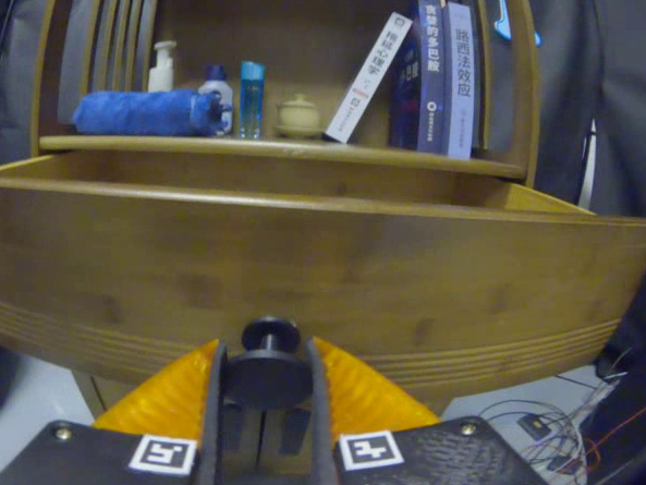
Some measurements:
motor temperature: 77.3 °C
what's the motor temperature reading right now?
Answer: 77.3 °c
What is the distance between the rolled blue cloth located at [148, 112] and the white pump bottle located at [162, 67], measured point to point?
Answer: Approximately 249 millimeters
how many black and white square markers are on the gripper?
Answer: there are two of them.
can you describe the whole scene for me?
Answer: a wooden cabinet has its curved-front drawer pulled open, and a gripper with orange fingers is at the dark round knob. on the shelf above are a rolled blue towel, a few bottles, a small lidded pot and some books, one of them leaning. there's a tangle of cables on the light floor at the lower right.
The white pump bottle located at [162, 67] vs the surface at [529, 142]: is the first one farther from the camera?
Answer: Yes
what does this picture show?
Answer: a gripper with orange fingers is at the knob of an open wooden drawer, with a shelf of books and small items behind it.
